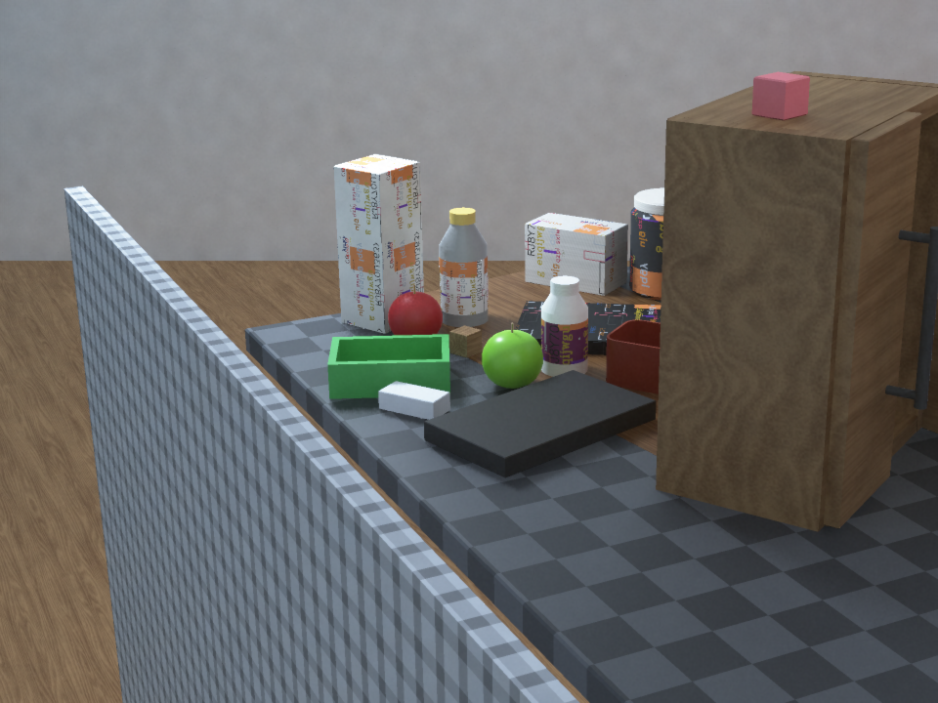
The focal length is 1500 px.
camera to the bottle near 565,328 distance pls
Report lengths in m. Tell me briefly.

Looks like 1.58 m.

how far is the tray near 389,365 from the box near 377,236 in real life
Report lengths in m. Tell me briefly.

Straight line: 0.22 m.

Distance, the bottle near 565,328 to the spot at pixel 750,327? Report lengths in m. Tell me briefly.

approx 0.37 m

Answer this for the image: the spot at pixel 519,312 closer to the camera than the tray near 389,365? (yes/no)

No.

